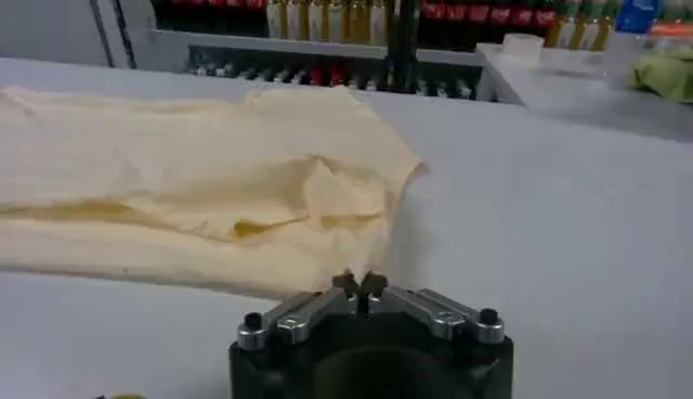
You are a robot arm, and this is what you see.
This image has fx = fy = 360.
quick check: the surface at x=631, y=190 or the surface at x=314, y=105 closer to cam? surface at x=631, y=190
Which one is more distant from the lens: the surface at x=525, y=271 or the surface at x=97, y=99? surface at x=97, y=99
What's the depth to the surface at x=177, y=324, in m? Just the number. 0.21
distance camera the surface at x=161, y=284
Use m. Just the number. 0.24
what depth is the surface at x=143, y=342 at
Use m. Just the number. 0.20
